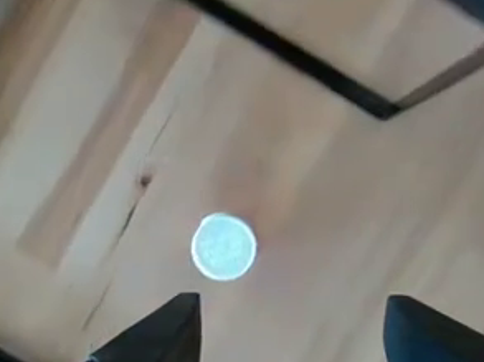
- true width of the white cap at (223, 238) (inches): 1.0
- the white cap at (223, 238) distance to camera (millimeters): 220
